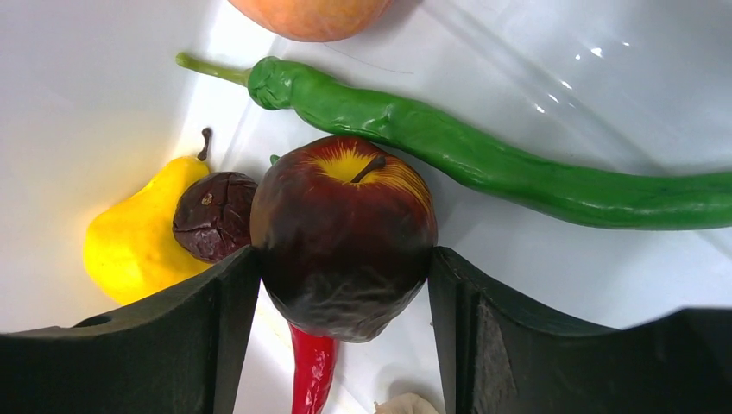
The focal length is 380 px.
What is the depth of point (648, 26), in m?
0.109
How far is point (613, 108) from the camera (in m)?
0.123
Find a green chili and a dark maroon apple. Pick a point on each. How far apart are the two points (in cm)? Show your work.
Green chili: at (593, 197), depth ≈ 12.0 cm
Dark maroon apple: at (343, 224), depth ≈ 11.5 cm
Difference across the image ≈ 8.1 cm
Depth difference = 12.0 - 11.5 = 0.5 cm
Straight-line distance = √(difference across the image² + depth difference²) = √(8.1² + 0.5²) = 8.1 cm
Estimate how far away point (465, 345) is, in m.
0.096
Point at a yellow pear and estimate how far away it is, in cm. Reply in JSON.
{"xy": [138, 262], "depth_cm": 19.3}
